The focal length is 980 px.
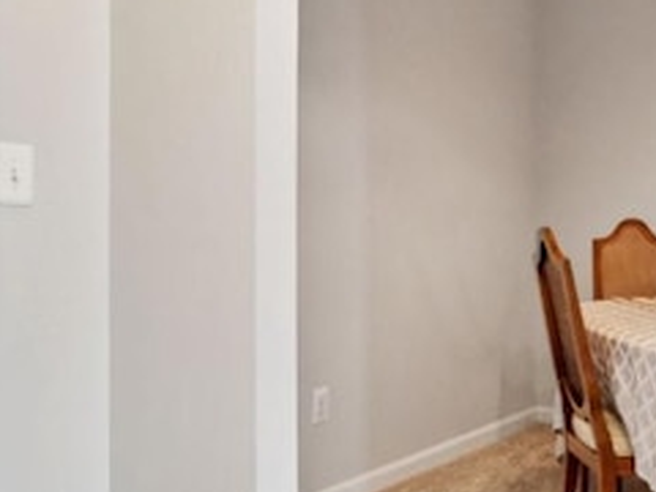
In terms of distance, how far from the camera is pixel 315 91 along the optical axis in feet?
11.0

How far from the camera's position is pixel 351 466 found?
11.6 feet

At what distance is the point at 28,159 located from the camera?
2.08 m

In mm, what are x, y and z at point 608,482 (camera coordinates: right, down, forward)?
(764, 643, 2607)

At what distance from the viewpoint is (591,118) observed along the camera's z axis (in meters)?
4.66

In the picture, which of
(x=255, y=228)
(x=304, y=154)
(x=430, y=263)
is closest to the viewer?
(x=255, y=228)

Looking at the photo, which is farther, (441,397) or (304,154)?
(441,397)

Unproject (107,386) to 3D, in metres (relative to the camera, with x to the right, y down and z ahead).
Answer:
(-0.48, 0.31, 2.26)

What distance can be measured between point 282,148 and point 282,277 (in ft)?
0.89

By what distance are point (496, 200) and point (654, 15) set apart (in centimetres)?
117

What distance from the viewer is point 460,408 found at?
4.18 meters

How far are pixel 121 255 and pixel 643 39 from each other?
315cm

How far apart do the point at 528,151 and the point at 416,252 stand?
3.84 ft

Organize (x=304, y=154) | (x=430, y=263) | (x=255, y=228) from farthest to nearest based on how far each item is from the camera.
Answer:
(x=430, y=263), (x=304, y=154), (x=255, y=228)

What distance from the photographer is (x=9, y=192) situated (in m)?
2.04

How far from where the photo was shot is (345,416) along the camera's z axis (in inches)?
139

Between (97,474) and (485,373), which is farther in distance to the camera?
(485,373)

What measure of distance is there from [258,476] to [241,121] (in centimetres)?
73

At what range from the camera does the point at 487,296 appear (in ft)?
14.4

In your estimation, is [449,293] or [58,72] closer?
[58,72]

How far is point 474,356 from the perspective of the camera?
14.1 feet

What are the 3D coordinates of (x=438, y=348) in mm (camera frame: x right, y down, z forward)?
(465, 423, 4033)

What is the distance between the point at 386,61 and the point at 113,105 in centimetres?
167
